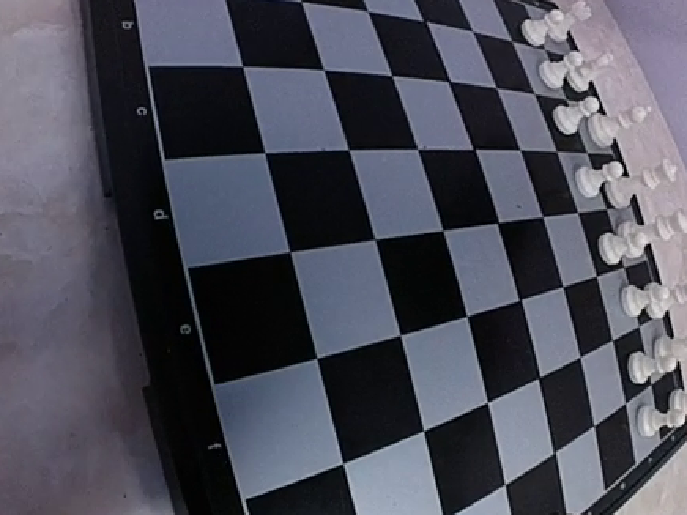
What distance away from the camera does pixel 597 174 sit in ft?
0.841

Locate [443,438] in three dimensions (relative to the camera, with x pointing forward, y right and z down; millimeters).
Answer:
(174, 33, 59)

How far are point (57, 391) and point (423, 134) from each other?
15.4 cm

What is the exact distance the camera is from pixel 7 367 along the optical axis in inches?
4.93

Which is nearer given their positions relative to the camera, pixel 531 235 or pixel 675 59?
pixel 531 235

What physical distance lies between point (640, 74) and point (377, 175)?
355 mm

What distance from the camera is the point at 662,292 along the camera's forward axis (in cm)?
25.1

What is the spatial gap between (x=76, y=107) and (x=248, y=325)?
0.086 metres

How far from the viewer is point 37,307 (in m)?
0.134

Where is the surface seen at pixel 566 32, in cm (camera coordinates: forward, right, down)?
(29.3, 13.2, -13.2)

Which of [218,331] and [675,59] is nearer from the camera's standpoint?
[218,331]

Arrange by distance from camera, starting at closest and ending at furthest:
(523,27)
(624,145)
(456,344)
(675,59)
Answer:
(456,344) < (523,27) < (624,145) < (675,59)

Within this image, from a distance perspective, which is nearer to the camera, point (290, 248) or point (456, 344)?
point (290, 248)

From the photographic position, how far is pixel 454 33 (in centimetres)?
24.0

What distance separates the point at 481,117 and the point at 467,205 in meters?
0.048

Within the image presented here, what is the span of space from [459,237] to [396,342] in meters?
0.051

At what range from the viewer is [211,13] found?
171 mm

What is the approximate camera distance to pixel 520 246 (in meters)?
0.221

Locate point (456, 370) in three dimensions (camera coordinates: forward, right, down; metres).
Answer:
(0.185, 0.039, 0.038)

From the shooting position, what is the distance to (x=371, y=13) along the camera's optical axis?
213 millimetres

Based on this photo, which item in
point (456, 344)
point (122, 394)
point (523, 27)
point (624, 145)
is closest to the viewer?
point (122, 394)

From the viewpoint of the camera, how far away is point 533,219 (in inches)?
9.11

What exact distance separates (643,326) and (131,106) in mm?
262
